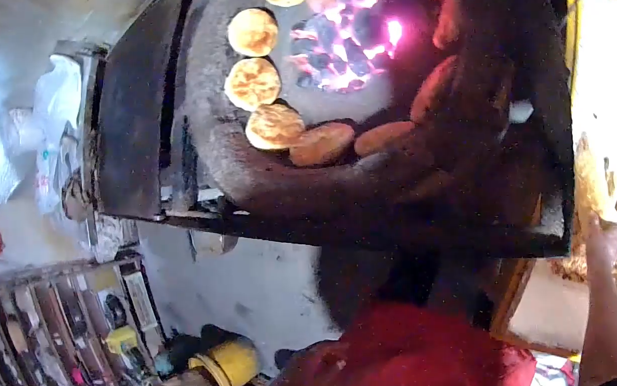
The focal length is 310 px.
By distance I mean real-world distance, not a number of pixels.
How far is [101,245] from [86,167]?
1282 millimetres

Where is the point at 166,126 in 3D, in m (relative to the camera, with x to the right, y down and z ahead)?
(-0.292, -0.132, 0.571)

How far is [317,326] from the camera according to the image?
4.402 ft

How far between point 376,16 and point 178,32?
1.394 feet

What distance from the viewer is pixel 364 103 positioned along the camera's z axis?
48.8 cm

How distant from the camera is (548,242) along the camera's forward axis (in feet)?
0.719

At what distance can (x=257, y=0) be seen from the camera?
21.79 inches

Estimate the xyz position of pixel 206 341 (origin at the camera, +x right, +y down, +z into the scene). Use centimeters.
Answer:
(-70.0, 95.9, 178.8)

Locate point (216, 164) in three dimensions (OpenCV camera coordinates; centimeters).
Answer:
(-14.8, -4.5, 47.7)

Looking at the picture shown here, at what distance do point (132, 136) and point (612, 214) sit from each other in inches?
41.27

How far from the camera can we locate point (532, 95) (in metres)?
0.238

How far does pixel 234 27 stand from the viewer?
1.725 feet

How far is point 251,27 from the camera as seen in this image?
0.535 meters

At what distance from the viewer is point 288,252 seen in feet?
4.257

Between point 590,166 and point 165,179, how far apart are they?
2.739 ft

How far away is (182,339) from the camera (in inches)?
76.43
